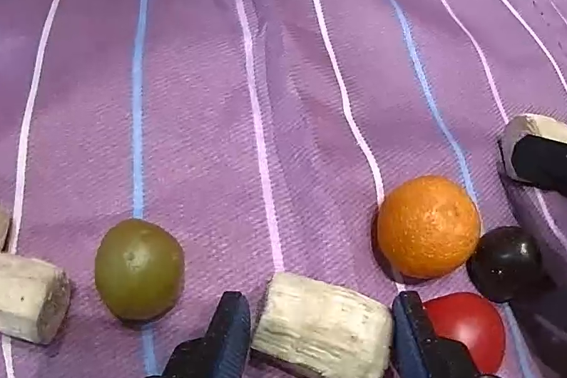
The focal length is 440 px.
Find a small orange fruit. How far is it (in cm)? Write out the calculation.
Location: (428, 220)
Edges: (384, 255), (470, 198)
Size in the image = √((470 - 384)² + (255 - 198)²) = 103 px
True size ≈ 3.3 cm
Depth = focal length × true size / size in the image = 440 × 3.3 / 103 = 14.1 cm
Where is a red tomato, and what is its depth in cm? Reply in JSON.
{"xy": [459, 316], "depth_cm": 11.7}
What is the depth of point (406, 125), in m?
0.176
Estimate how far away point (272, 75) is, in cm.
16.4
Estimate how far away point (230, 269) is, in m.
0.129
